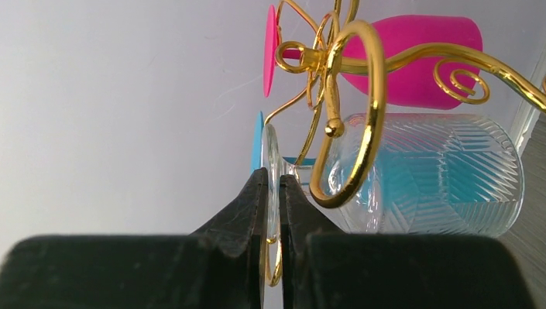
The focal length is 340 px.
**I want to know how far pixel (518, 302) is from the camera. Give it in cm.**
3.2

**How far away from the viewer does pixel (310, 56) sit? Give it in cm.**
18.9

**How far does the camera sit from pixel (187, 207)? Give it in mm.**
520

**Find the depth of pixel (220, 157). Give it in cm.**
48.9

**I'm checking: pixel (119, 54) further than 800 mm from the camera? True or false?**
False

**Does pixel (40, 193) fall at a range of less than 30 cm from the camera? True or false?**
False

